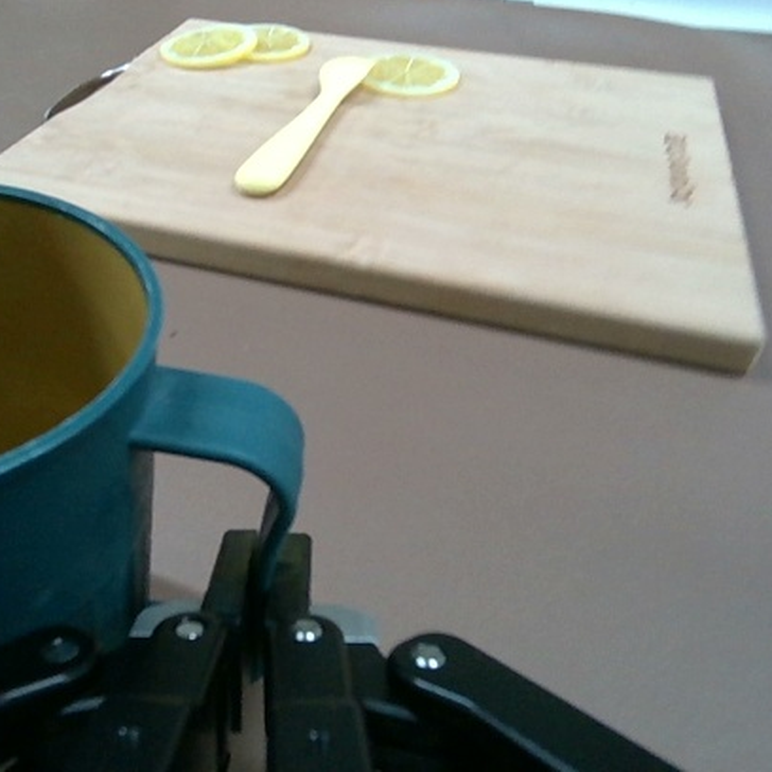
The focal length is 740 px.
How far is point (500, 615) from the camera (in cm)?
18.7
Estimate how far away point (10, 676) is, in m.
0.105
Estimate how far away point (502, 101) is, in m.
0.391
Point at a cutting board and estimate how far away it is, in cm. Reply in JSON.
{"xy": [553, 199], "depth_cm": 31.3}
